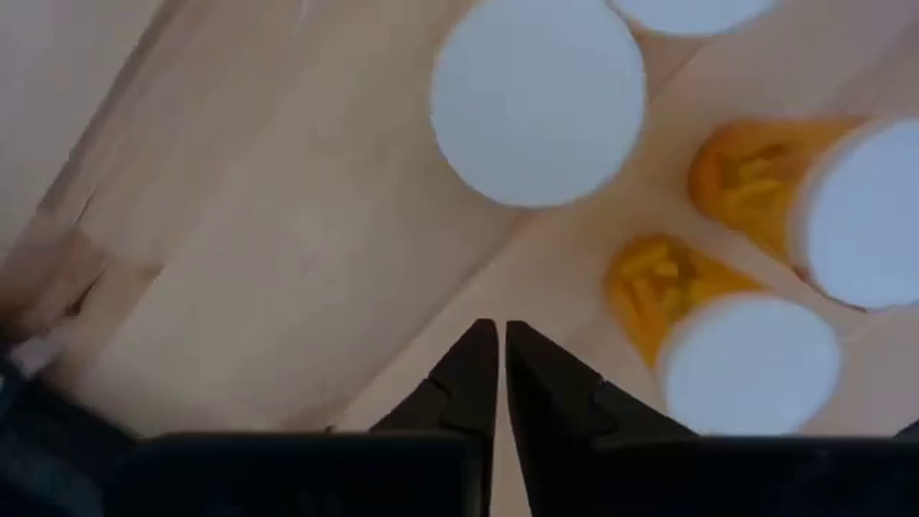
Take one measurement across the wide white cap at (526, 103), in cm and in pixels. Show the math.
True span ≈ 3.9 cm
Opposite edges: (430, 103), (642, 103)
Span in the image = 642 - 430 = 212 px
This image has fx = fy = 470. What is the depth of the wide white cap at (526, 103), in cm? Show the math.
Distance from the camera = focal length · true span / span in the image = 470 · 3.9 / 212 = 8.6 cm
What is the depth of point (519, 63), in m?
0.083
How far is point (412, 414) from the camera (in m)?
0.063
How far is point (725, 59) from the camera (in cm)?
14.8
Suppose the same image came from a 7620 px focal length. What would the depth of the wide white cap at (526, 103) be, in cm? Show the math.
Distance from the camera = focal length · true span / span in the image = 7620 · 3.9 / 212 = 140.2 cm
